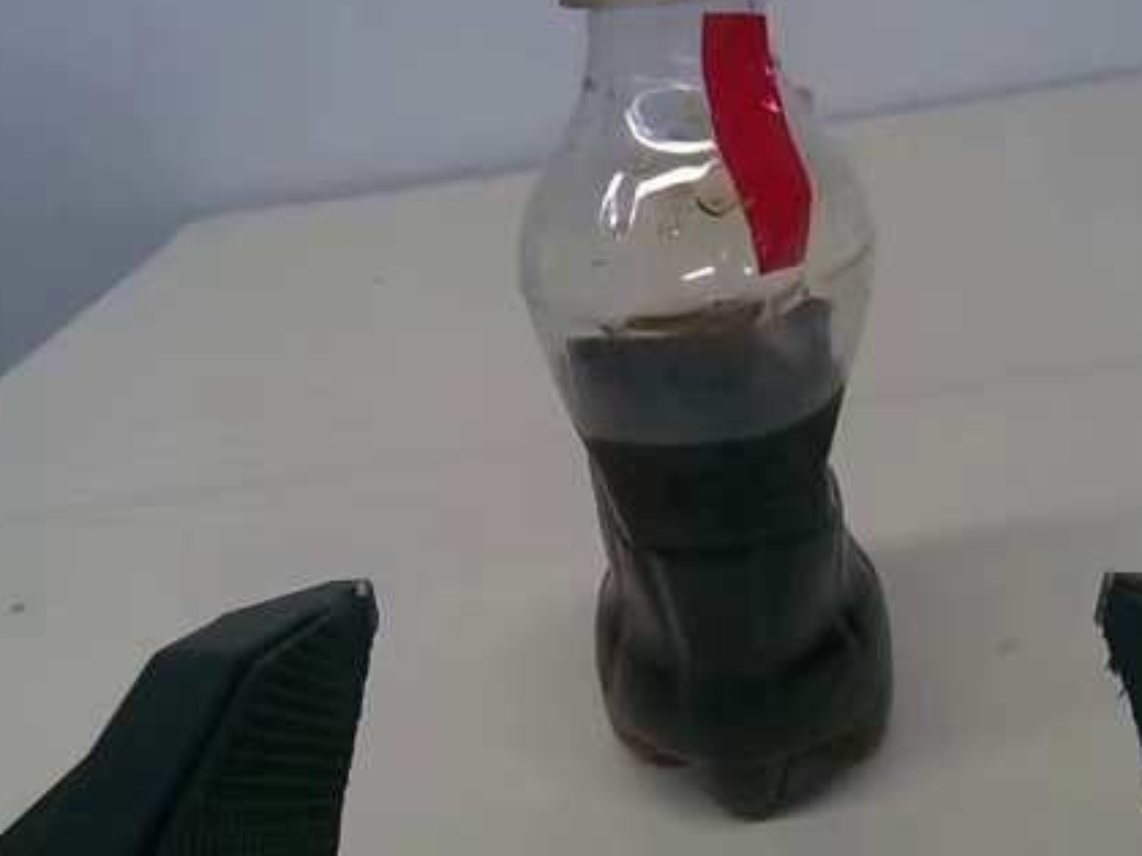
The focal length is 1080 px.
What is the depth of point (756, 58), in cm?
15.5
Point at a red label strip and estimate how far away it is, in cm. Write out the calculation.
Location: (750, 124)
Opposite edges: (723, 16), (792, 265)
Span in pixels = sqrt((792 - 723)^2 + (265 - 16)^2) = 258 px
Actual span: about 3.6 cm
Depth = focal length * actual span / span in pixels = 1080 * 3.6 / 258 = 15.1 cm
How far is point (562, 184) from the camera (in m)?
0.168
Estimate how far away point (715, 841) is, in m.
0.202
